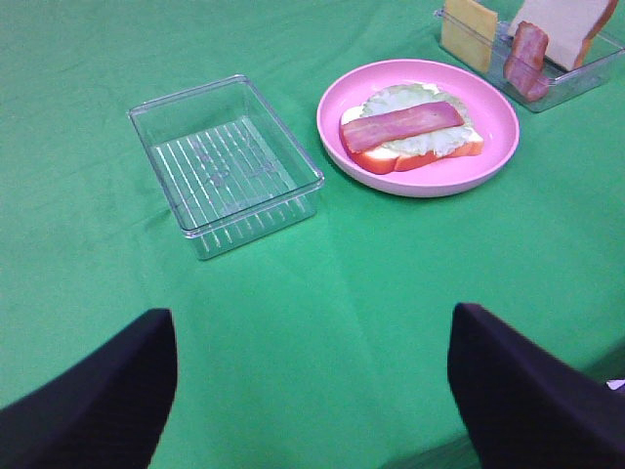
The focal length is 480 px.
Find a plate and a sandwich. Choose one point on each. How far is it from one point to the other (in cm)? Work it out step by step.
Plate: pixel (450, 176), depth ≈ 49.4 cm
Sandwich: pixel (411, 126), depth ≈ 50.3 cm
Gap in the image plane ≈ 6.5 cm
Depth gap = 50.3 - 49.4 = 0.9 cm
Straight-line distance = √(gap in the image plane² + depth gap²) = √(6.5² + 0.9²) = 6.6 cm
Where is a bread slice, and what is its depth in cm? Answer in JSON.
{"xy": [571, 21], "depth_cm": 58.9}
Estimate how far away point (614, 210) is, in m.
0.466
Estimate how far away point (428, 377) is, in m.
0.362
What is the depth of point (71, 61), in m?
0.648
